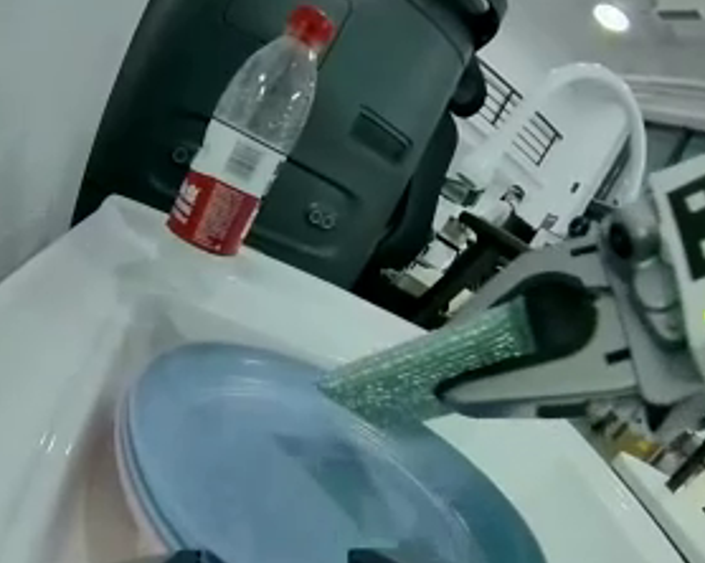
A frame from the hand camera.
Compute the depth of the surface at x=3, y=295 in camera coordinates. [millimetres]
Maybe 144 mm.
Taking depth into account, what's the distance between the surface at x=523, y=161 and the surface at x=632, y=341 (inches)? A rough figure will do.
Roughly 278 in.
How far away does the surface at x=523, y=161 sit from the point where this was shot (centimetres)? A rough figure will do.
I'd estimate 635 cm.
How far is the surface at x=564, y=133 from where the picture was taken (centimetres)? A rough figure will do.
Somewhere near 624 cm.
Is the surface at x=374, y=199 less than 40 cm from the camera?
No.
